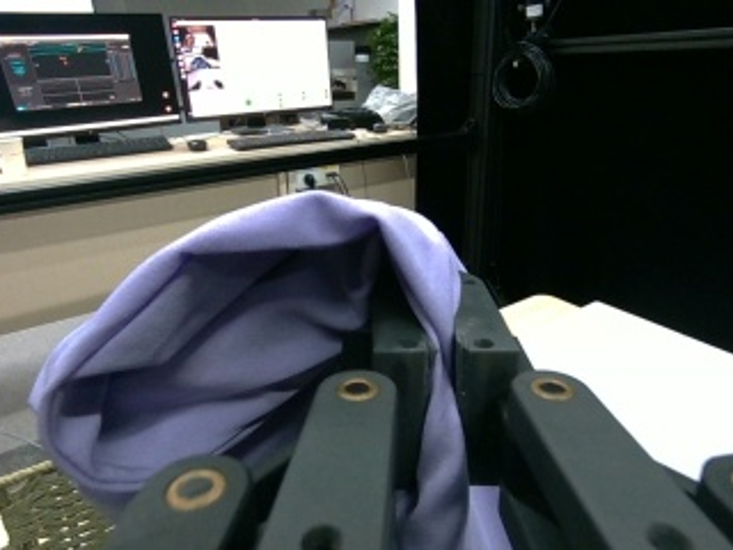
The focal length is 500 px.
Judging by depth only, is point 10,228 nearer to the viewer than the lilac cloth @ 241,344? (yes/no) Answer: No
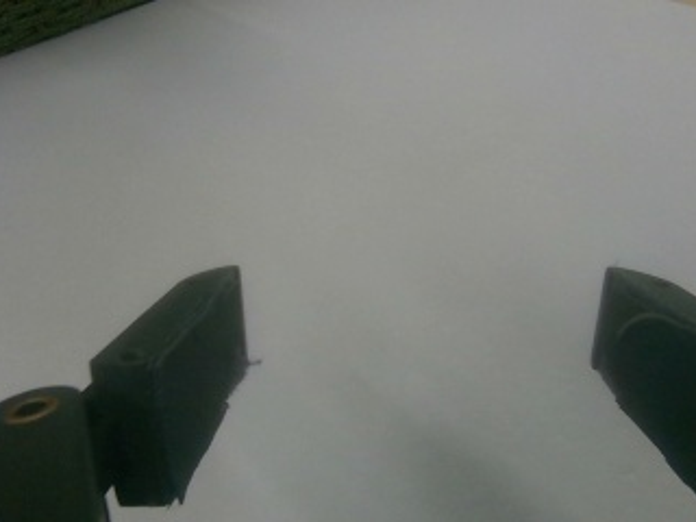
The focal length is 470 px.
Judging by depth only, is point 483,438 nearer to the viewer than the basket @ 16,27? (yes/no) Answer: Yes
